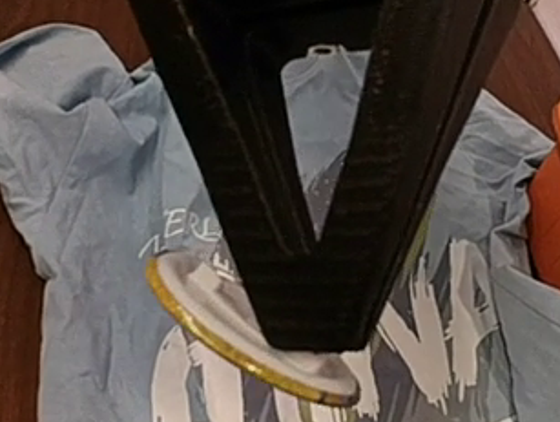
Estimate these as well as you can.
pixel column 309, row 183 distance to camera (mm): 416
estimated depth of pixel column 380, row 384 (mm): 347
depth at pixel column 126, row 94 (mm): 355
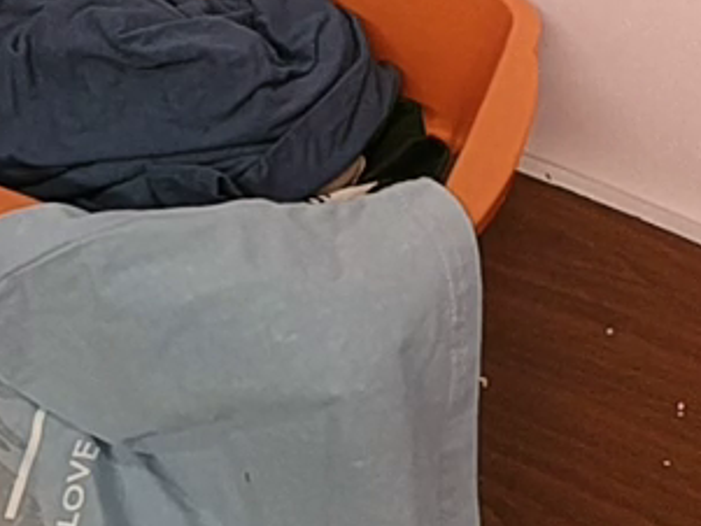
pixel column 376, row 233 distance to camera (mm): 303
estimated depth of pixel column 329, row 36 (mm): 450
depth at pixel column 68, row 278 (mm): 292
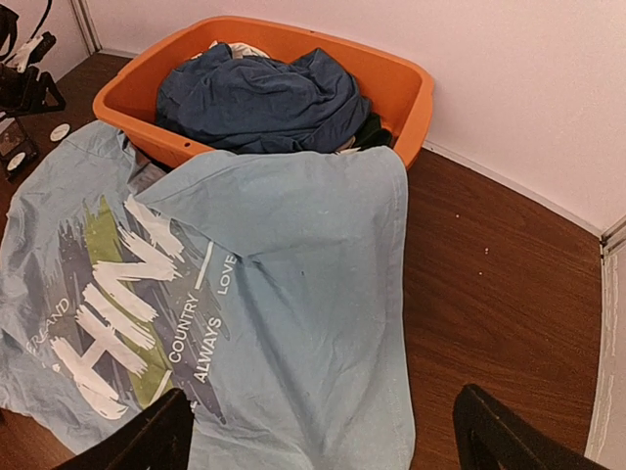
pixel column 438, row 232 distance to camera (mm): 392
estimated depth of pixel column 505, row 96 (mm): 373
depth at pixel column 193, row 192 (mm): 299
